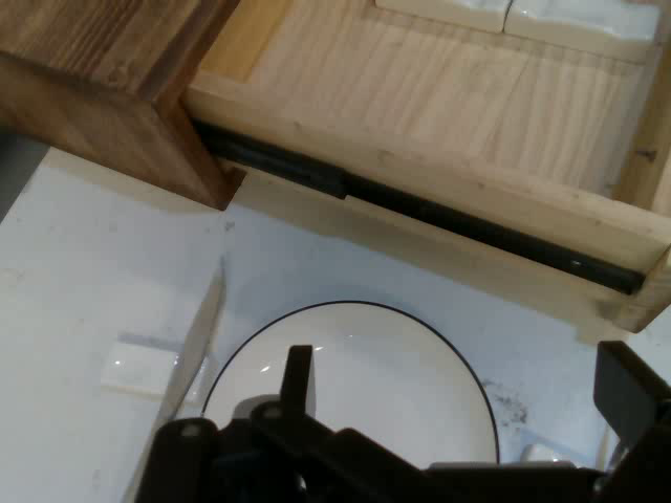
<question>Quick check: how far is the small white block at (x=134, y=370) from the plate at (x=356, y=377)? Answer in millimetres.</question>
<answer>Close to 149 mm.</answer>
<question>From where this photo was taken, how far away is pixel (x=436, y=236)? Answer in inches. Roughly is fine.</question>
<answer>Somewhere near 17 in.</answer>
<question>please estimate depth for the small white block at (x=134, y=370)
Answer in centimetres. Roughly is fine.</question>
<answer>Its depth is about 43 cm.</answer>
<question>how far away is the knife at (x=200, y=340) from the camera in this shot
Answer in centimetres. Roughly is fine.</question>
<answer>45 cm, roughly.</answer>
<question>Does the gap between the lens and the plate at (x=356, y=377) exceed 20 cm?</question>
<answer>yes</answer>
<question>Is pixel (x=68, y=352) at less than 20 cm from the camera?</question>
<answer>no</answer>
